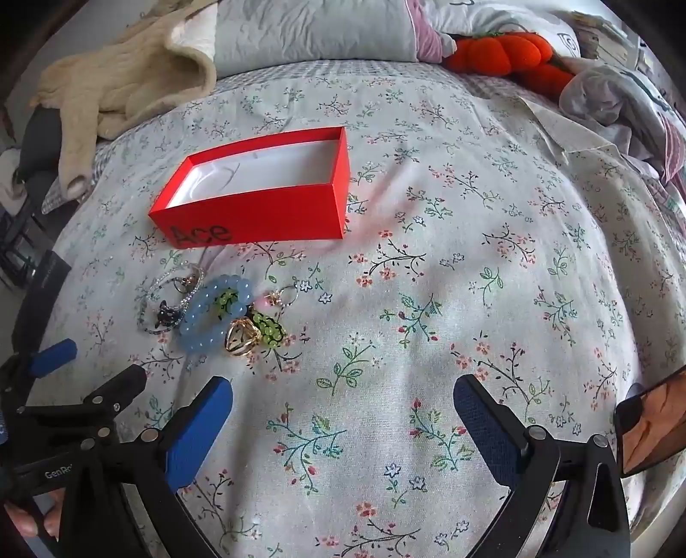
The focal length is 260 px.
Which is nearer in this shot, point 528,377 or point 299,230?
point 528,377

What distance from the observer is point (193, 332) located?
18.8 centimetres

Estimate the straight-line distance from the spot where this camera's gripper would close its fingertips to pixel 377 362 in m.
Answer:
0.041

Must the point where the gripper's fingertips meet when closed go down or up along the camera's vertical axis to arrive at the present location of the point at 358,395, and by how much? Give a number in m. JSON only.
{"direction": "down", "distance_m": 0.020}

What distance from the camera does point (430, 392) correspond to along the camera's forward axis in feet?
0.498

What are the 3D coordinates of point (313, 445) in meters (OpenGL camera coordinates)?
(-0.018, -0.083, -0.137)

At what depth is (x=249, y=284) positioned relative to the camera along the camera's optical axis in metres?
0.190

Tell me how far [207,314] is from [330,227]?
0.392 ft

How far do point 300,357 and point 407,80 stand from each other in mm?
489

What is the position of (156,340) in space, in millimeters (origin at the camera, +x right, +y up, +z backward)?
(-163, -33, -187)

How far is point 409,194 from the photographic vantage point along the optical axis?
23.4cm

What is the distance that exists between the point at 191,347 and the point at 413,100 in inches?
18.19

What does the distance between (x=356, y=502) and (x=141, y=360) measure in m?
0.201

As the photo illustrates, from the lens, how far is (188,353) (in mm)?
179

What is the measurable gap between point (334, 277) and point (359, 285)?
19 mm

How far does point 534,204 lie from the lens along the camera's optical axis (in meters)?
0.221

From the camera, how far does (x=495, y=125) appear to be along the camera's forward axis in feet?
1.020

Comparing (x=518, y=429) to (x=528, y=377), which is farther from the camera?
(x=528, y=377)

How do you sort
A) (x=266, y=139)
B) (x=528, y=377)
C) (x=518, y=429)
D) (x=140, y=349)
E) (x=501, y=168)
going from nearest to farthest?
1. (x=518, y=429)
2. (x=528, y=377)
3. (x=140, y=349)
4. (x=266, y=139)
5. (x=501, y=168)

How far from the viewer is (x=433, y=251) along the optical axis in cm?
20.3

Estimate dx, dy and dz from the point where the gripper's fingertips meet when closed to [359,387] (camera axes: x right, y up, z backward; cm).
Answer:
(0.8, -1.5, -2.6)

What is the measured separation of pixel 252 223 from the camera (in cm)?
19.7

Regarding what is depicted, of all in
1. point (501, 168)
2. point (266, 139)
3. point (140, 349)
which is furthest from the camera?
point (501, 168)

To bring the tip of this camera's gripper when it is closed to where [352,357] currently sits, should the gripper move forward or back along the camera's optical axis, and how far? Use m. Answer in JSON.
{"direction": "forward", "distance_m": 0.038}

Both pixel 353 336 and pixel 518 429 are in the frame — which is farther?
pixel 353 336

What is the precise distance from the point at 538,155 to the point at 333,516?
501 millimetres

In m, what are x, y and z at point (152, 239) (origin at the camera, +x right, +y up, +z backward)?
(-0.221, 0.072, -0.241)
